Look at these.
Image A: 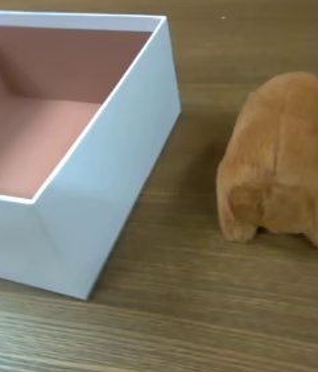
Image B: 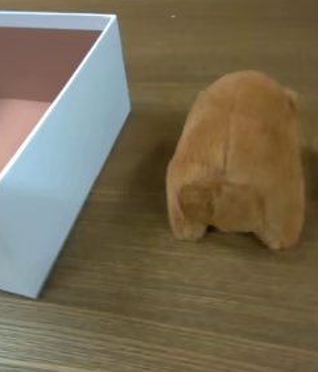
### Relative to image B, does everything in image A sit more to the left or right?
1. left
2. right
2.

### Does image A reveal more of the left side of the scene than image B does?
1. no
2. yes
2.

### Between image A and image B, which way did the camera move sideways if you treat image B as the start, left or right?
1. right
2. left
2.

